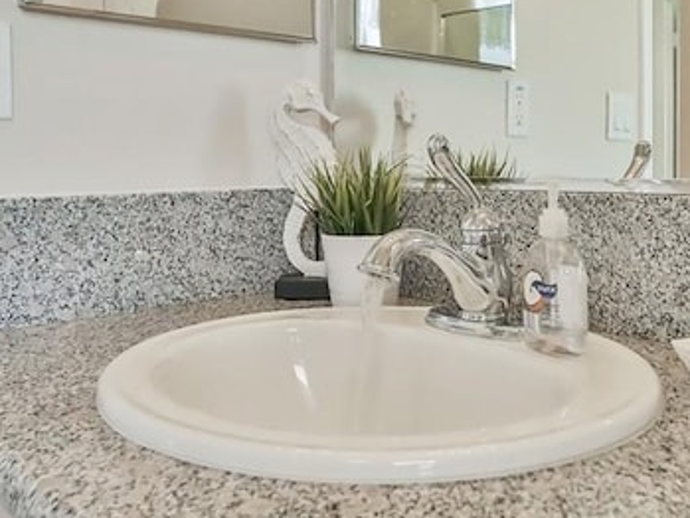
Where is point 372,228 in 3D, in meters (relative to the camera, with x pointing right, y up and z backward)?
(0.04, 0.04, -1.06)

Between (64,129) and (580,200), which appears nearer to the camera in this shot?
(580,200)

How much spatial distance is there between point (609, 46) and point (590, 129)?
0.11 meters

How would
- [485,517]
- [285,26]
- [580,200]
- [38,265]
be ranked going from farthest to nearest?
1. [285,26]
2. [38,265]
3. [580,200]
4. [485,517]

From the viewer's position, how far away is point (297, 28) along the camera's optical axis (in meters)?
1.25

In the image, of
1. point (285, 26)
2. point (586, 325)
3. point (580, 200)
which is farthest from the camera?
point (285, 26)

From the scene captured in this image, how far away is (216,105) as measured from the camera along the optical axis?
3.89 feet

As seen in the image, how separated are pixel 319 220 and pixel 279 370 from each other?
28 centimetres

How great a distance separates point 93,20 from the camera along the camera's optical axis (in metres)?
1.06

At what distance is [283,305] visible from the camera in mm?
1108

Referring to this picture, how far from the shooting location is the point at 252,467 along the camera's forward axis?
0.48 meters

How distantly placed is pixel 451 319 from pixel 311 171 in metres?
0.42

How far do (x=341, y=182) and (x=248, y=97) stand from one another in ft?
0.85

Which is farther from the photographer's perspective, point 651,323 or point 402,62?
point 402,62

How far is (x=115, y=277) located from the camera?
43.0 inches

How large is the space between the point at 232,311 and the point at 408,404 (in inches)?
13.2

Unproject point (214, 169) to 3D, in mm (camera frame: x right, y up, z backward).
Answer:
(-196, 140, -1188)

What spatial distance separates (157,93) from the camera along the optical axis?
1.13 meters

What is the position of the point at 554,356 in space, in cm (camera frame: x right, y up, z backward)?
(20, -9, -69)

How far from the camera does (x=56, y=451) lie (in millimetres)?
557

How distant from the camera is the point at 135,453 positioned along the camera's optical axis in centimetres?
54

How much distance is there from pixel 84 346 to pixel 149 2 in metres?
0.51

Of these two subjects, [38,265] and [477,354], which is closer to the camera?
[477,354]
